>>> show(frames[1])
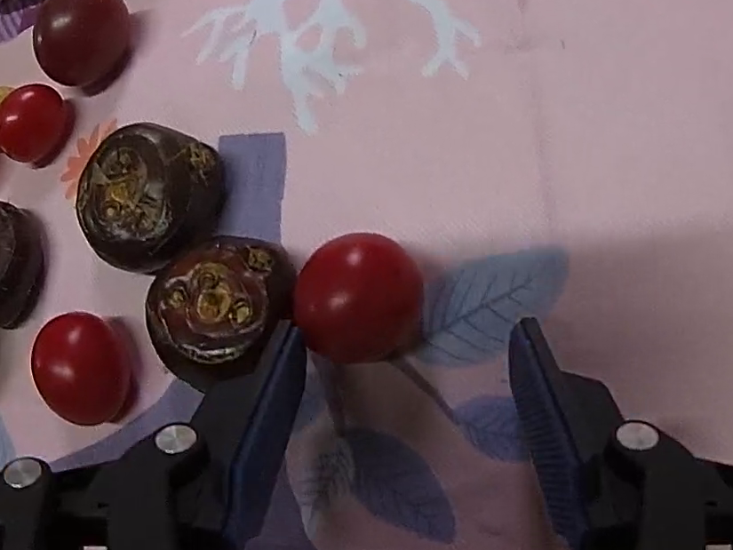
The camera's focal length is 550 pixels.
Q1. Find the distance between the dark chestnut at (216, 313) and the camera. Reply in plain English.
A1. From the viewpoint of this photo, the dark chestnut at (216, 313) is 12.8 centimetres away.

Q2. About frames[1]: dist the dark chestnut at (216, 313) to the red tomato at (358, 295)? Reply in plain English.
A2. The real-world distance between the dark chestnut at (216, 313) and the red tomato at (358, 295) is approximately 4.0 centimetres.

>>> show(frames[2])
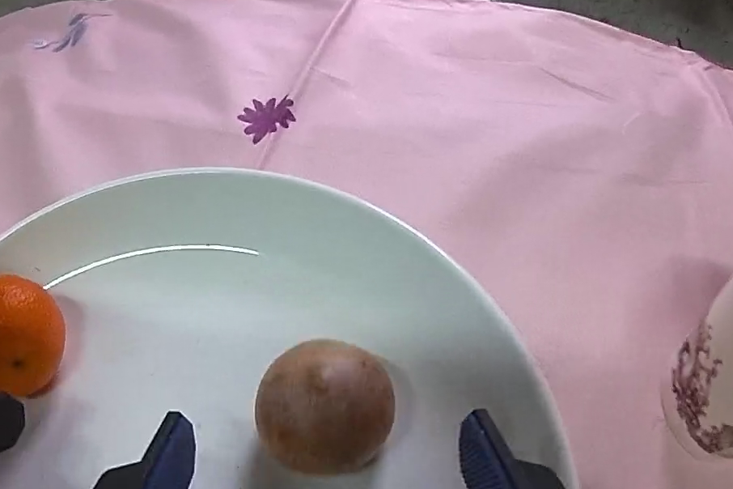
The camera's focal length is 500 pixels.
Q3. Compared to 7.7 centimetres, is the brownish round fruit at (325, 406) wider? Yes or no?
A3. no

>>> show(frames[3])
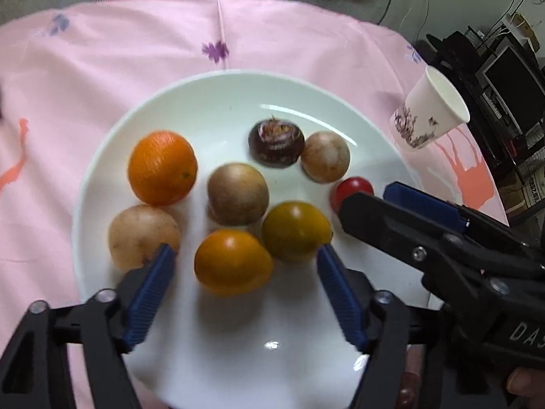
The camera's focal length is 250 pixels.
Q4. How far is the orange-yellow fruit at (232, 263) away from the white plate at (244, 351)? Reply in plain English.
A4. Measured in 3D, the distance from the orange-yellow fruit at (232, 263) to the white plate at (244, 351) is 6.8 centimetres.

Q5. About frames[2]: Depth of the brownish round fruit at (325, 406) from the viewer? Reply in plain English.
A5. The estimated depth of the brownish round fruit at (325, 406) from the camera is 13.1 centimetres.

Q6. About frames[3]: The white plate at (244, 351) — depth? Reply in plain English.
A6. From the lens, the white plate at (244, 351) is about 13.1 centimetres away.

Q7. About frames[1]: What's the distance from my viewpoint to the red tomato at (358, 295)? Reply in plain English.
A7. The camera sees the red tomato at (358, 295) at a depth of 11.6 centimetres.

